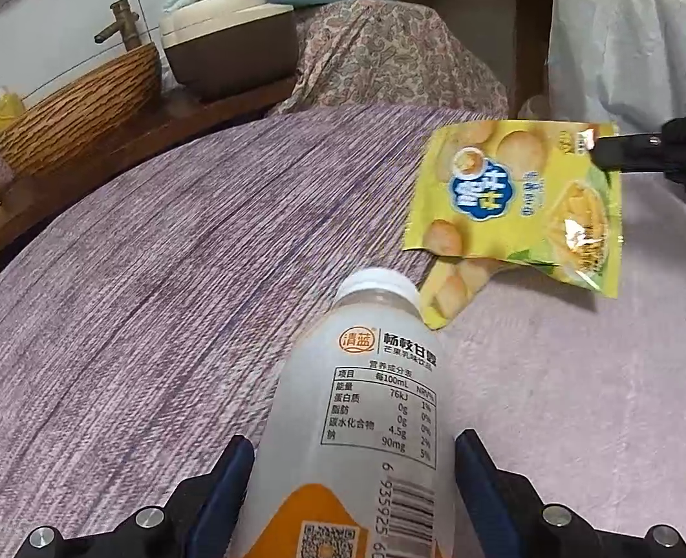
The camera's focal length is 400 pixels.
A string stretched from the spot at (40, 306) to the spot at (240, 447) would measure 28.0 cm.
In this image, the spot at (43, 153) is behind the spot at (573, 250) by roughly 35.2 cm.
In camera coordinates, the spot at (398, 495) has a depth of 8.5 cm.
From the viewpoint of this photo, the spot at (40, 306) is 26.3 cm away.
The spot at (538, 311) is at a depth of 18.8 cm.
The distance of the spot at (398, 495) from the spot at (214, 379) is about 12.8 cm.
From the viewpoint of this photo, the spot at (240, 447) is 10.2 cm away.
